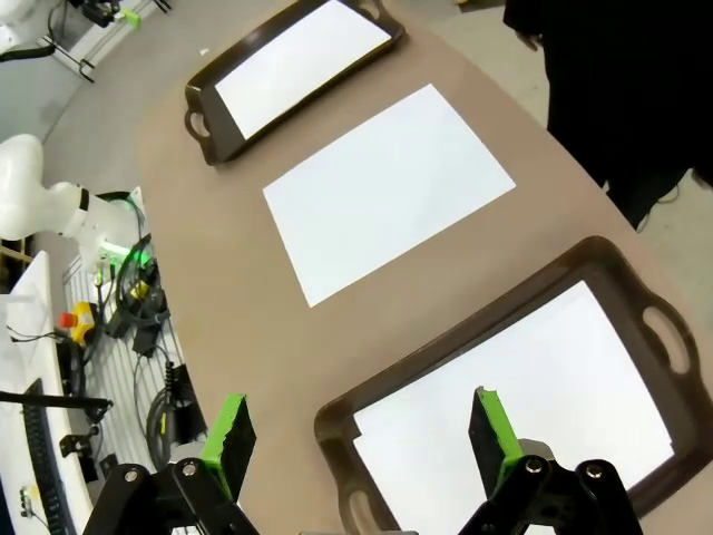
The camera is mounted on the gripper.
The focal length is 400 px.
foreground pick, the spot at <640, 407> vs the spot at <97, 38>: The spot at <640, 407>.
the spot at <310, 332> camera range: 49.7cm.
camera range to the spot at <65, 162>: 282.8cm.
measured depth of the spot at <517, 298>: 40.1cm.
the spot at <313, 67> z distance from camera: 62.0cm.
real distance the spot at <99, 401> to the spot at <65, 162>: 331.0cm.
